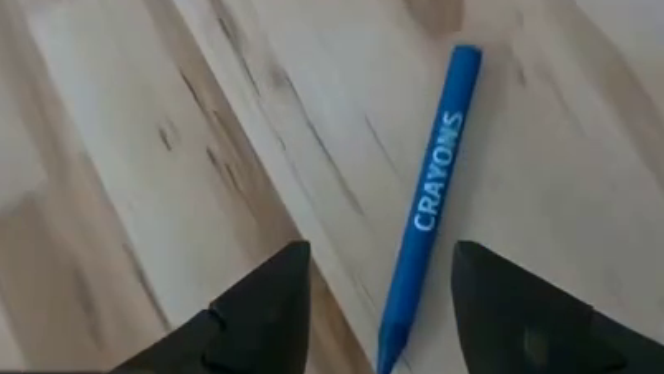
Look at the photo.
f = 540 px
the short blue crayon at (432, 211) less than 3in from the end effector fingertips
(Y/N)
Y

